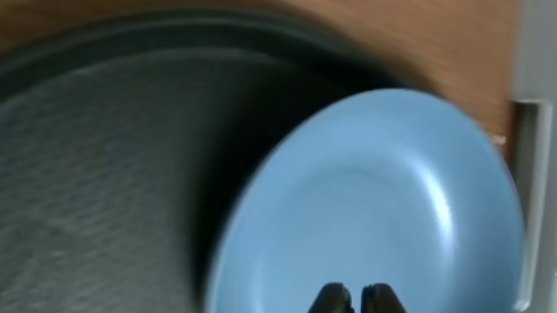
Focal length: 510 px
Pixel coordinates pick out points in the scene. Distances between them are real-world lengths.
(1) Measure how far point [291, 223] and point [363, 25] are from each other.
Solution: About 4.9 inches.
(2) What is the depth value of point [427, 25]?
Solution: About 12.7 inches.
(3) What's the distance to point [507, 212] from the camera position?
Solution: About 11.6 inches.
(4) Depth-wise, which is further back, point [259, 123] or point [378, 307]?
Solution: Point [259, 123].
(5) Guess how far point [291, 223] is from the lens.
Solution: About 10.7 inches.
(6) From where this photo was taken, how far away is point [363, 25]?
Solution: About 11.8 inches.
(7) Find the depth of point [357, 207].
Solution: About 11.6 inches.
